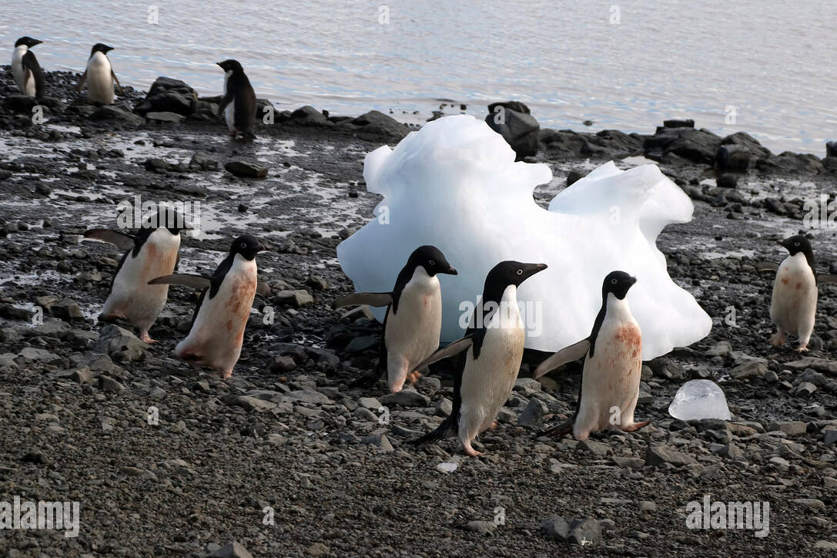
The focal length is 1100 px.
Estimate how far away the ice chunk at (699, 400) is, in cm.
619.5
